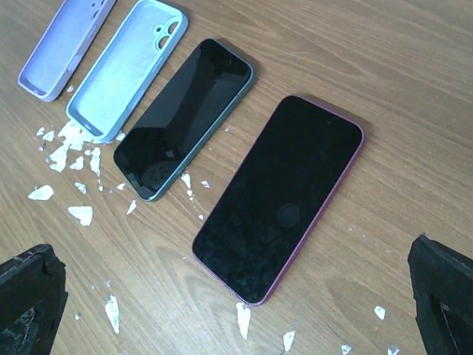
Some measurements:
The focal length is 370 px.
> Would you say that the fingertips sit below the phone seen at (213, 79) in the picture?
Yes
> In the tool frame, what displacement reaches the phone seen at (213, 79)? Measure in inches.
Left by 0.8 inches / down by 0.9 inches / forward by 9.2 inches
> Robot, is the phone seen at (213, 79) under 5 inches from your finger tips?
No
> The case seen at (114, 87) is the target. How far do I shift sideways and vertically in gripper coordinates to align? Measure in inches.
Left by 4.9 inches / down by 1.8 inches
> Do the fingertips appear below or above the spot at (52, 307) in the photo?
Above
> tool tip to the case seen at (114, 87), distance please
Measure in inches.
12.4 inches
